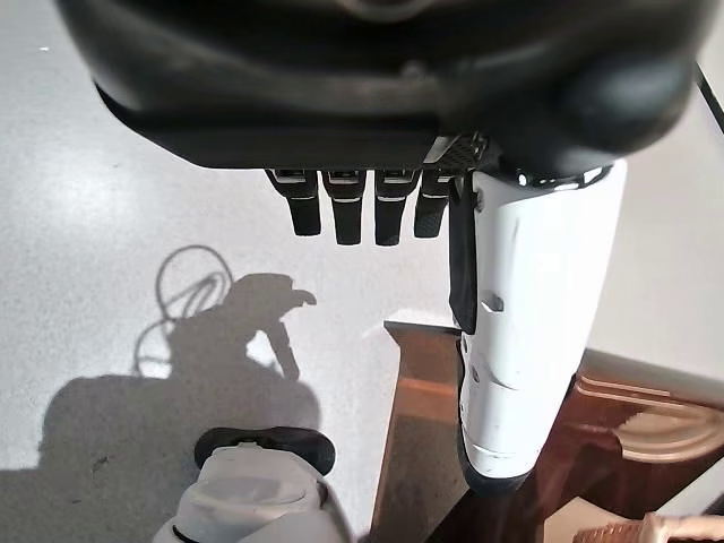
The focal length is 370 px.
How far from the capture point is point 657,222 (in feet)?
3.07

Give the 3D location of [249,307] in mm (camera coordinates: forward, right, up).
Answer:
(557, -186, -61)

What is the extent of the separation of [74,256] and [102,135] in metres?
0.18

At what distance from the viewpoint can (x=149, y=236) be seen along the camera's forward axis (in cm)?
52.8

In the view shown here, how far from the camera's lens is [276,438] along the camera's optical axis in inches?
20.37

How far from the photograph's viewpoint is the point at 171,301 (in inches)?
20.45

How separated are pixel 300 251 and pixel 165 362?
249 millimetres

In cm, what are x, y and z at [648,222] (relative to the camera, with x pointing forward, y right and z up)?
(92.9, 70.2, 11.5)

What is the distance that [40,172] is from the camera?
0.50 m

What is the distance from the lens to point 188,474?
0.48 metres

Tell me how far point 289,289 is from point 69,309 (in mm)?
282

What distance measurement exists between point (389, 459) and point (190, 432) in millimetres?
296

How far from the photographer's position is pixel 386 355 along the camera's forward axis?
2.039ft

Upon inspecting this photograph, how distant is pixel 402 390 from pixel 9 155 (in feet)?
2.16

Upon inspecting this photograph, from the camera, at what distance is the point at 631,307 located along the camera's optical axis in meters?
0.86

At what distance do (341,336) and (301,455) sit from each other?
7.05 inches

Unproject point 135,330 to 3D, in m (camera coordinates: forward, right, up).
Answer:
(0.495, -0.319, -0.085)

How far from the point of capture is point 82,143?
1.720ft
